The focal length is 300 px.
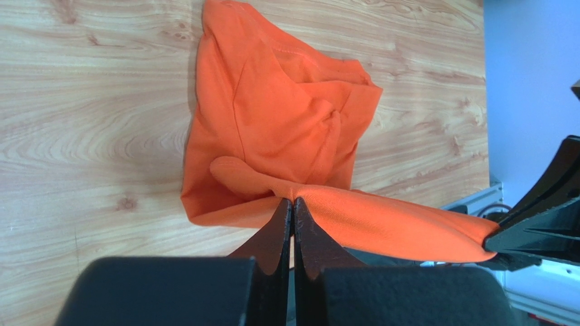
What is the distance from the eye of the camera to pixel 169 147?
0.923ft

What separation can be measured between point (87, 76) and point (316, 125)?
24.1cm

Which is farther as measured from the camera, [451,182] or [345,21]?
[451,182]

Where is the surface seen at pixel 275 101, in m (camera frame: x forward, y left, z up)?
(0.339, 0.021, 0.075)

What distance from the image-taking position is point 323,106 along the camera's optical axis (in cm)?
37.0

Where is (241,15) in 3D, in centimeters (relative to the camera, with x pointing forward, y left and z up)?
(30.7, 5.5, 15.8)

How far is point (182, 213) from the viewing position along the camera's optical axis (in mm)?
290

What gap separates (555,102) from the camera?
2.085 ft

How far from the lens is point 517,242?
254 millimetres

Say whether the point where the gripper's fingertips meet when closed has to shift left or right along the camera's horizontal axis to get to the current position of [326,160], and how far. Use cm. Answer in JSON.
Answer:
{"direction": "right", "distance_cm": 4.2}

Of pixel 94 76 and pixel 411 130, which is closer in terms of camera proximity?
pixel 94 76

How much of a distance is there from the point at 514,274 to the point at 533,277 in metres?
0.039

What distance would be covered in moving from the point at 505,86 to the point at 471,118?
0.491 ft

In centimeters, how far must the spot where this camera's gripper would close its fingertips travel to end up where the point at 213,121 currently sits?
17.9

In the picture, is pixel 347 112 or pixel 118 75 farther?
pixel 347 112

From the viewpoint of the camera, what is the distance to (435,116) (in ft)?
1.819

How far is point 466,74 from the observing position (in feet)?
2.042

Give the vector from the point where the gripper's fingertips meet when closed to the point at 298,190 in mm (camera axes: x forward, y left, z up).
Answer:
(3, -3, 6)

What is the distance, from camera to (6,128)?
0.705ft

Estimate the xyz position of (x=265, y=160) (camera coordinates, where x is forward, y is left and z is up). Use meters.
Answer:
(0.334, 0.032, 0.006)

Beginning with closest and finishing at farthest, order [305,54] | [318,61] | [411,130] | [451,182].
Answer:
[305,54] < [318,61] < [411,130] < [451,182]

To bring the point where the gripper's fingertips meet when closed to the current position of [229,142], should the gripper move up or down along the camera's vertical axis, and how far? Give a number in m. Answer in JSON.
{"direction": "up", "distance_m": 0.043}

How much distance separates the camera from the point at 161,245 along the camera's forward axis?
0.279 m

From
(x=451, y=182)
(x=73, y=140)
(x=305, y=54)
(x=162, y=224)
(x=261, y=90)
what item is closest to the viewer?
(x=73, y=140)

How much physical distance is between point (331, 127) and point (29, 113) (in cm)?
29.8

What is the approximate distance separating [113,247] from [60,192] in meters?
0.063

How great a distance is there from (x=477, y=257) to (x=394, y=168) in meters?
0.239
